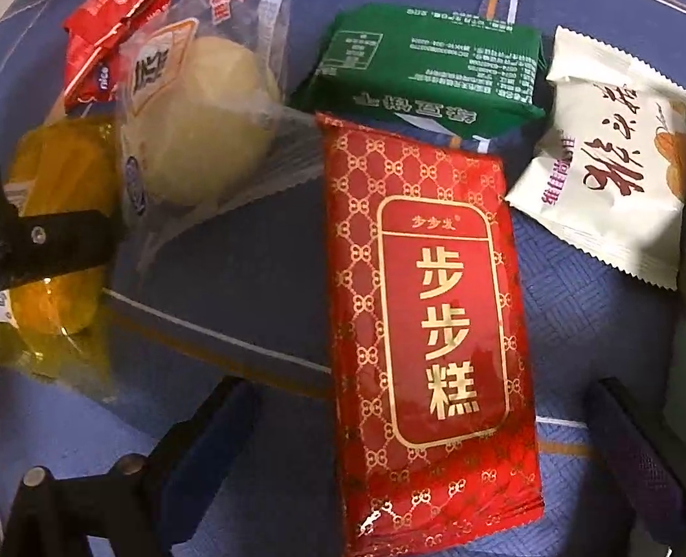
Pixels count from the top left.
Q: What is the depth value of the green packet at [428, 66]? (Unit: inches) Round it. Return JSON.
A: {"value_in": 4}
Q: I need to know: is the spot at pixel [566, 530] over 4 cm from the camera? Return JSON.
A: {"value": true}
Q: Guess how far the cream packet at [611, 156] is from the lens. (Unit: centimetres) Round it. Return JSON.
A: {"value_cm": 9}
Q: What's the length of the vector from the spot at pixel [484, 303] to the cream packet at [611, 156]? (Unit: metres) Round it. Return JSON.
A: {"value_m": 0.06}
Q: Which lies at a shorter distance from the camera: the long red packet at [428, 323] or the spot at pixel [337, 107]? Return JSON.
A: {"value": "long red packet at [428, 323]"}
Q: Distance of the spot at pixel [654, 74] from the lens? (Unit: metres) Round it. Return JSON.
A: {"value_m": 0.10}
